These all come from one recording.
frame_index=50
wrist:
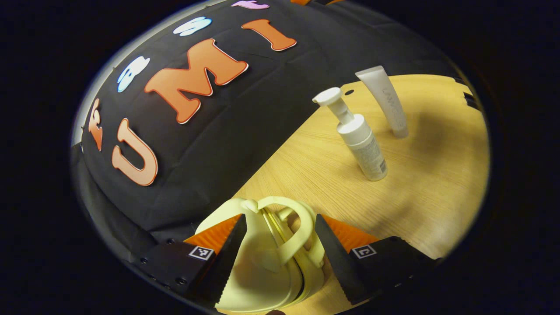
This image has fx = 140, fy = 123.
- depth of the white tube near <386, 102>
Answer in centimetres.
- 18.9 centimetres
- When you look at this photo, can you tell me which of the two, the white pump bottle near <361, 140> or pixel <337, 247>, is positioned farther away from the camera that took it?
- The white pump bottle near <361, 140>
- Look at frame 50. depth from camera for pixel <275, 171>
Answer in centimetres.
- 58.1 centimetres
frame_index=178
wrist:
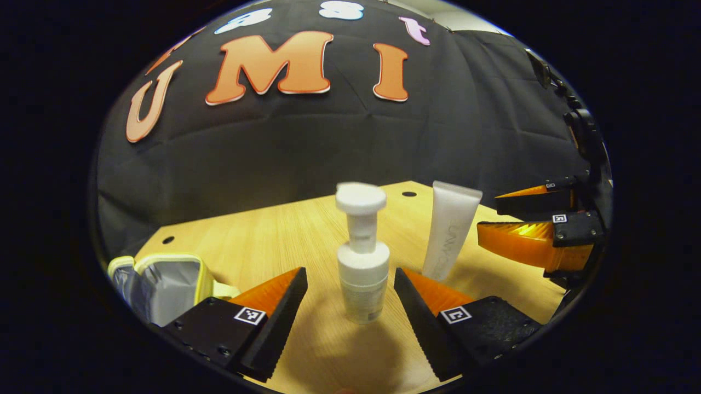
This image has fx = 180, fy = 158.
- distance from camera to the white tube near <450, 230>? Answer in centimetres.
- 18.1 centimetres
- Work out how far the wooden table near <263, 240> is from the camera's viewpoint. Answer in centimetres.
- 38.6 centimetres
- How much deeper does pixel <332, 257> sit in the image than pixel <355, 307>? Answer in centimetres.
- 17.4 centimetres
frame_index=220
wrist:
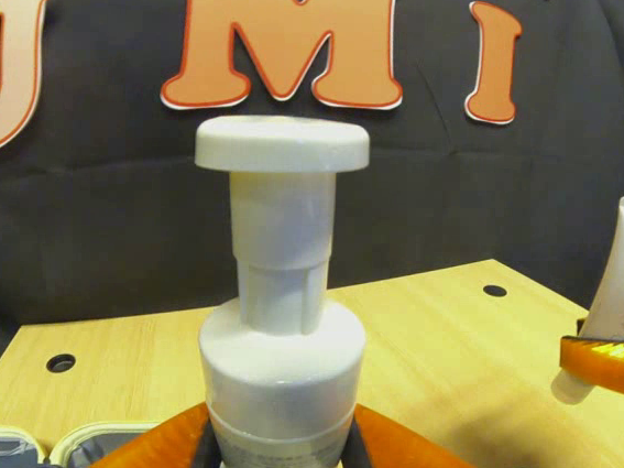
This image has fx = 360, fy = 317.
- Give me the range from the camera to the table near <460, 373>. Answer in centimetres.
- 46.9 centimetres
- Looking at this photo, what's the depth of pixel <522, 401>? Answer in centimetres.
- 39.3 centimetres
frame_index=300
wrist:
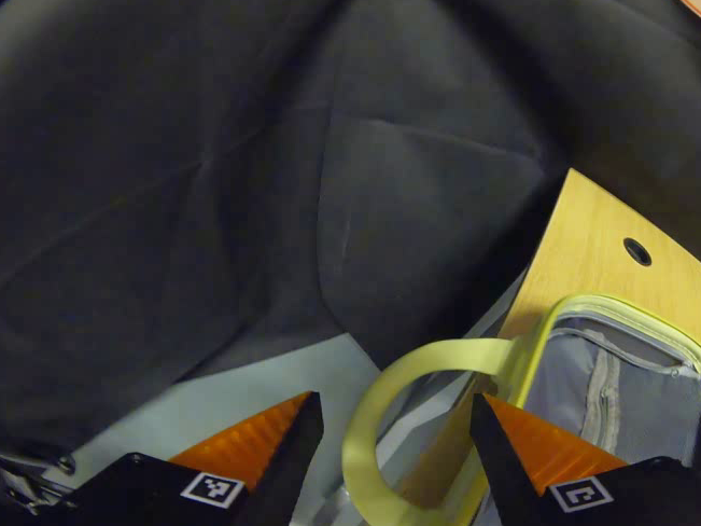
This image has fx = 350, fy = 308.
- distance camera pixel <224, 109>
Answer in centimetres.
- 43.8 centimetres
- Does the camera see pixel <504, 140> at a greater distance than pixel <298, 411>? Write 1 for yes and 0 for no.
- 1
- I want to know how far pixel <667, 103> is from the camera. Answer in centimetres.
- 29.2 centimetres
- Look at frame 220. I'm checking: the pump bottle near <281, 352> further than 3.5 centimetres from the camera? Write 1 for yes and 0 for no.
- 1
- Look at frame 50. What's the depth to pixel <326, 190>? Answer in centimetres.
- 31.5 centimetres
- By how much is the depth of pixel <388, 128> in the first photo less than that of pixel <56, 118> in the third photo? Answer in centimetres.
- 11.3 centimetres
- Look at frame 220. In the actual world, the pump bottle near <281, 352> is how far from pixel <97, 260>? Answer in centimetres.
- 55.9 centimetres
